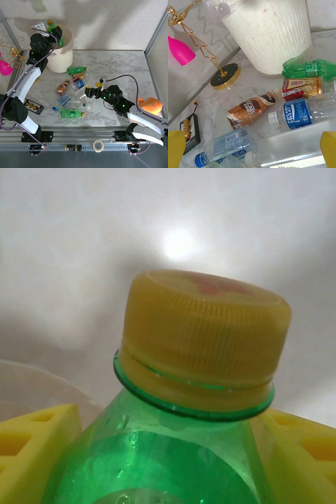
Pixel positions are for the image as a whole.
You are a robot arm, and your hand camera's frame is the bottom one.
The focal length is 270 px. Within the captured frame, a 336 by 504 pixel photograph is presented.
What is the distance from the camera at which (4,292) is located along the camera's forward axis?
0.304 metres

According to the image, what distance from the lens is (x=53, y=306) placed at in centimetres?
32.7

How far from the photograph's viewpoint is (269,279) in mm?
391

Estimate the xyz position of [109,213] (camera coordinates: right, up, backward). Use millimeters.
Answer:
(-62, 132, -292)

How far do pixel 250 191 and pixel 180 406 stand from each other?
1.071ft

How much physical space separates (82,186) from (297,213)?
264 mm

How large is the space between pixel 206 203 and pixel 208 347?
0.958 feet

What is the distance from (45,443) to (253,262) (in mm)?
357

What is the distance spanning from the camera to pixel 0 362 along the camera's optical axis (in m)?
0.298

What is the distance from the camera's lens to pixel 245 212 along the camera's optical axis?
332 millimetres

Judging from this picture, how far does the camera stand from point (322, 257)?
1.304 ft

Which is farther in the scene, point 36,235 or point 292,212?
point 292,212

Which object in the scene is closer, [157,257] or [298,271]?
[157,257]

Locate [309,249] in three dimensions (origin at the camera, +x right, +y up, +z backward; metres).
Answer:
(0.198, 0.121, -0.385)

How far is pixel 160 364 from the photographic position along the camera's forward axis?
71 mm

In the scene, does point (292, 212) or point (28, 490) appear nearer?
point (28, 490)

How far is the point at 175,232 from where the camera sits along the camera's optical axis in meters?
0.321
